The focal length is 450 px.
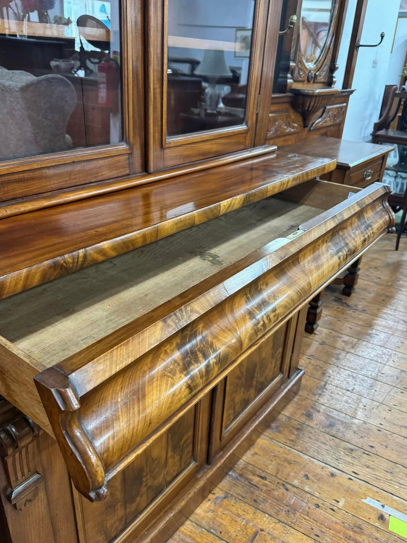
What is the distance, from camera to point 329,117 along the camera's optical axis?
2594 millimetres

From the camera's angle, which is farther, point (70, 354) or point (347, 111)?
point (347, 111)

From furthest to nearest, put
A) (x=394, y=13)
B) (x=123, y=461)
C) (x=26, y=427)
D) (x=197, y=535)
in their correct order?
(x=394, y=13), (x=197, y=535), (x=26, y=427), (x=123, y=461)

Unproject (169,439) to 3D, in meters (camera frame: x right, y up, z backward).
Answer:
(-0.09, -0.43, -1.12)

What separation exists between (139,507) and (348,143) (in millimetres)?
2187

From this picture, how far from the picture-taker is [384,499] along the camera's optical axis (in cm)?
140

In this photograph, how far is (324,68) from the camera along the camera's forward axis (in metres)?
2.38

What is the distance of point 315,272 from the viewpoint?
42.0 inches

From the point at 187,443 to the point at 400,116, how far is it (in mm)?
3658

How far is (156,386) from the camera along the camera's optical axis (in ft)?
2.11

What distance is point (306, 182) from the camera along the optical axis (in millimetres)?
1544

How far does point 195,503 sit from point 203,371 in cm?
81

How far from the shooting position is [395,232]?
3618 millimetres

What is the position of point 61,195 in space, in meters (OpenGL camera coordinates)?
(-0.29, 0.16, -0.92)

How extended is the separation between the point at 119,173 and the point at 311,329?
1479 mm

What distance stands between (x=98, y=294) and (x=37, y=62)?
0.45 meters

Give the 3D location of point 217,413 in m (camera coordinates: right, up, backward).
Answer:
(0.04, -0.41, -1.29)

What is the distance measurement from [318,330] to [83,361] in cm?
191

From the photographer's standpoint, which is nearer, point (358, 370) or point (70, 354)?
point (70, 354)

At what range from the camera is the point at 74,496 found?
87 cm

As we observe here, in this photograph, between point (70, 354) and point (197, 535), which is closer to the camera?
point (70, 354)

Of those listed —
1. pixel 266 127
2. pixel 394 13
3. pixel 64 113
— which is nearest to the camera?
pixel 64 113

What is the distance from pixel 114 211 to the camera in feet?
3.04
